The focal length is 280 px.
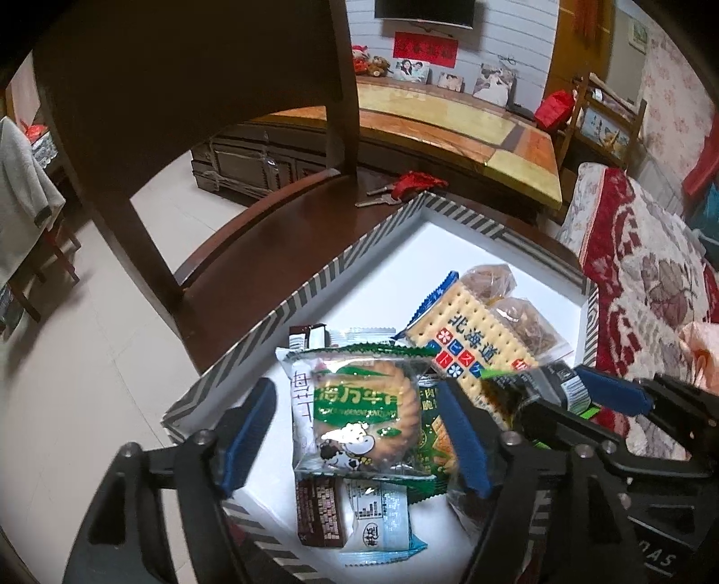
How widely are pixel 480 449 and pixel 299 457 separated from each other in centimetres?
8.0

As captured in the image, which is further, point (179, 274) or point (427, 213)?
point (427, 213)

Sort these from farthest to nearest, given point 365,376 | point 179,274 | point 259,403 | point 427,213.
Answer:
point 427,213
point 179,274
point 365,376
point 259,403

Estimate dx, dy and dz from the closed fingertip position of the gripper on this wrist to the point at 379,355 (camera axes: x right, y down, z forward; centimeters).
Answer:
(1.1, -1.4, -0.4)

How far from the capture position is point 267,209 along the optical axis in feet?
1.056

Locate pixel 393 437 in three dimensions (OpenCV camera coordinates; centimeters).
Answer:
(1.6, 5.4, 10.7)

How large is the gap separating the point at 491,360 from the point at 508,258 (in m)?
0.157

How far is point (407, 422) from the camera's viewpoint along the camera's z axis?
11.2 centimetres

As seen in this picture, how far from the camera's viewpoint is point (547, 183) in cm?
40.8

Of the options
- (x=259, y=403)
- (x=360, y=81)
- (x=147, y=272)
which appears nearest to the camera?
(x=259, y=403)

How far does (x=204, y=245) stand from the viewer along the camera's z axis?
0.278 meters

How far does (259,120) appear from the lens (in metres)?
0.637

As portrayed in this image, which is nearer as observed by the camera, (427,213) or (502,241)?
(502,241)

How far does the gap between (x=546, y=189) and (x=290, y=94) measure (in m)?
0.458

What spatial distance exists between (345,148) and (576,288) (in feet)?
1.156

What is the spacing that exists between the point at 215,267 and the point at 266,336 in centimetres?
13.3

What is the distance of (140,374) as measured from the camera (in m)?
0.619

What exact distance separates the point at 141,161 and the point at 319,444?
24.2 cm

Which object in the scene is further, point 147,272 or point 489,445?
point 147,272

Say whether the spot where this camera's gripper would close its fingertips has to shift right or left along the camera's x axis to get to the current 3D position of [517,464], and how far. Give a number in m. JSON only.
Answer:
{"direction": "right", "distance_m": 0.047}

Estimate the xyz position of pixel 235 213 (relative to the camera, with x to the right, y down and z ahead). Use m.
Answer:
(-0.505, -0.405, 1.035)

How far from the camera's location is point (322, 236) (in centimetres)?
29.3

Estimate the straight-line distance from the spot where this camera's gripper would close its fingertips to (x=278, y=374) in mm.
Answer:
81

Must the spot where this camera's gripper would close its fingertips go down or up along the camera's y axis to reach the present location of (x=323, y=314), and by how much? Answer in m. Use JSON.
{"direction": "up", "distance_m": 0.031}

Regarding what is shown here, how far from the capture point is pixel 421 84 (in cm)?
129.9

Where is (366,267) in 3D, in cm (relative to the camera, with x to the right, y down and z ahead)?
(1.0, -3.8, 25.0)

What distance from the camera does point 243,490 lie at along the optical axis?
13.7 centimetres
